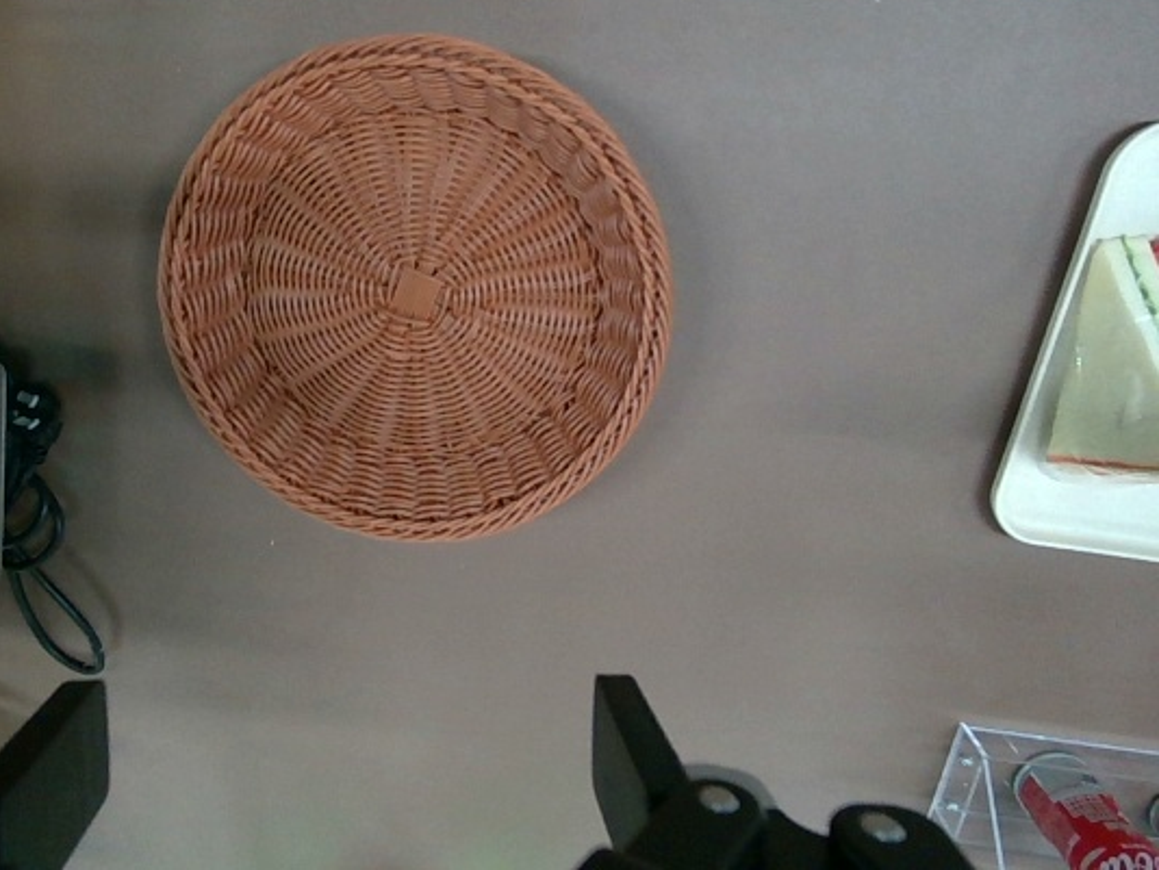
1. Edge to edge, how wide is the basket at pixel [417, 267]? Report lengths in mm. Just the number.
289
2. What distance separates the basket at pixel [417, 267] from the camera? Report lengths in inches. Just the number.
20.0
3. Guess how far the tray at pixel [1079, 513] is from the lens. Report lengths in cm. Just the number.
53.9
